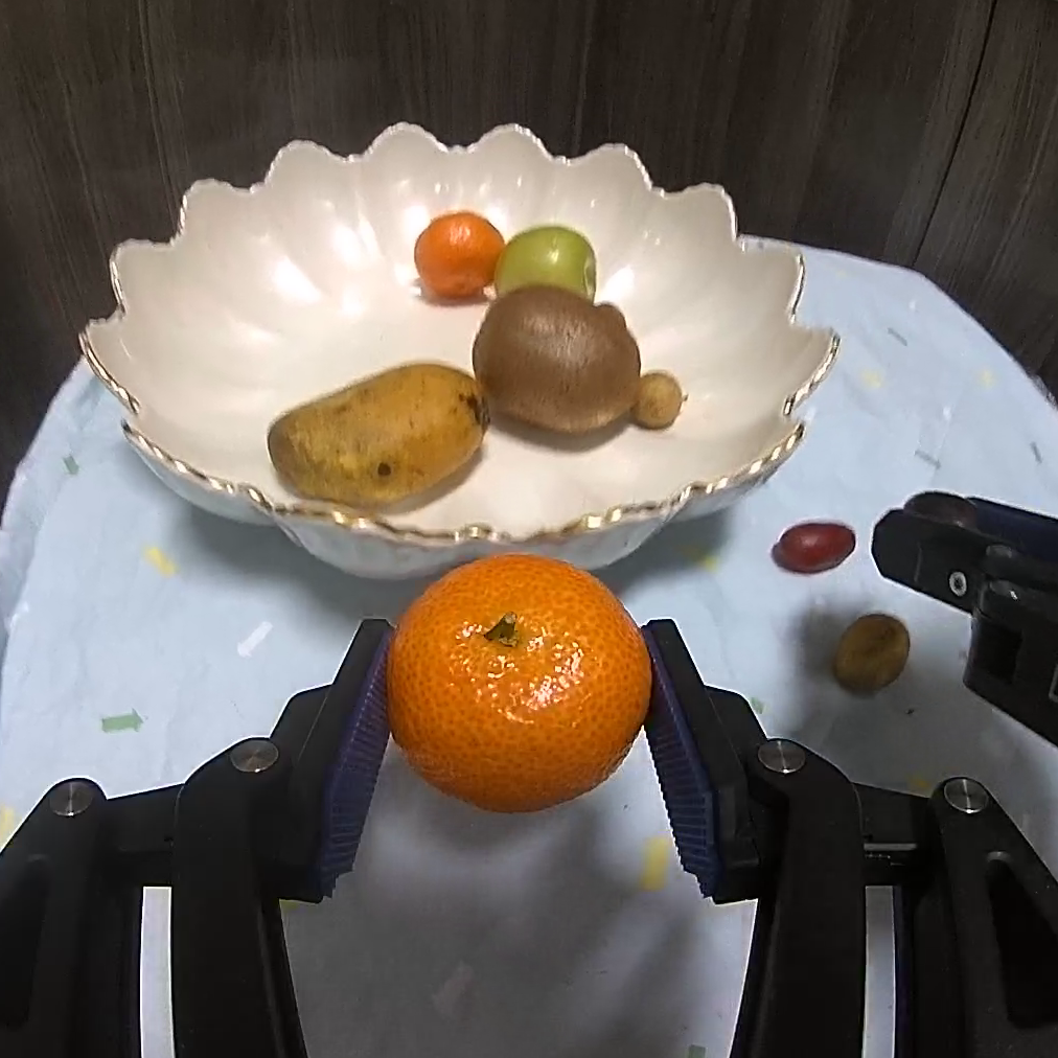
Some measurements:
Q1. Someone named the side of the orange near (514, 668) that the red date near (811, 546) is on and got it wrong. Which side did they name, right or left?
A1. left

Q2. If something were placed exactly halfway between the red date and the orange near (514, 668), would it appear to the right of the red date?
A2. no

